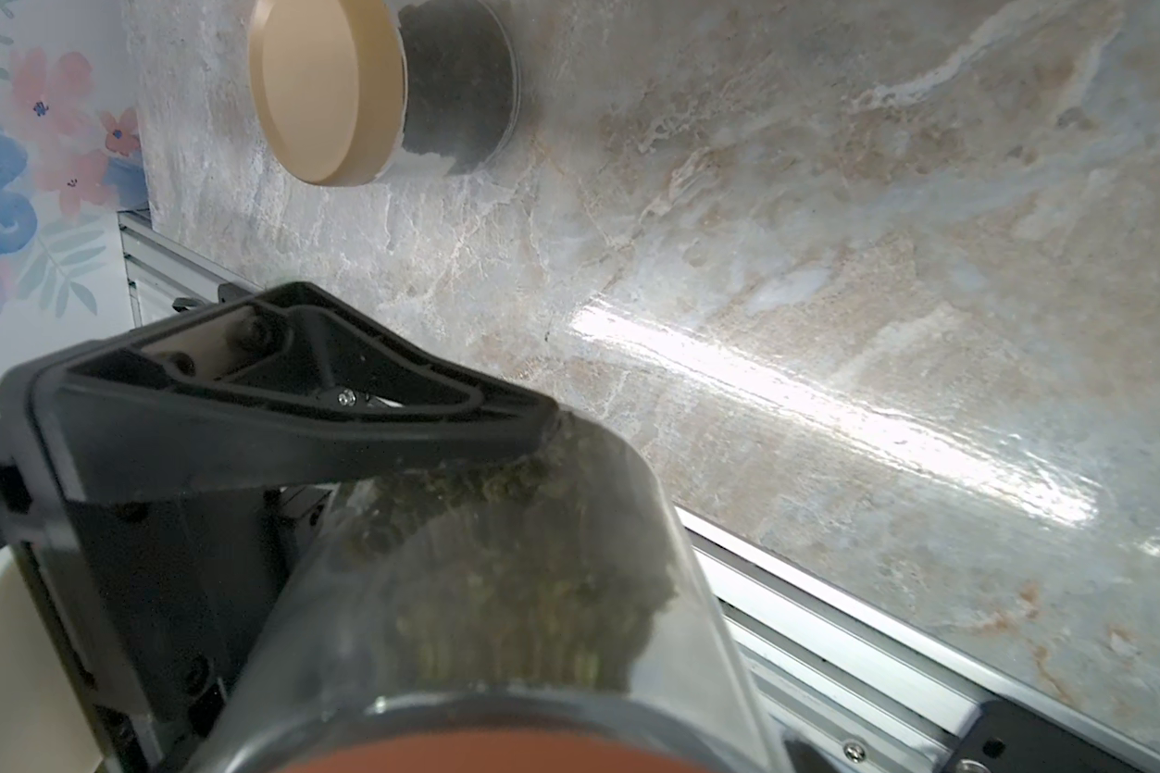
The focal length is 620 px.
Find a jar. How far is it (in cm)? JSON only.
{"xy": [380, 61], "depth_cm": 25.4}
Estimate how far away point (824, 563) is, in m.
0.306
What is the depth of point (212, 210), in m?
0.563
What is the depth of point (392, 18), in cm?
25.8
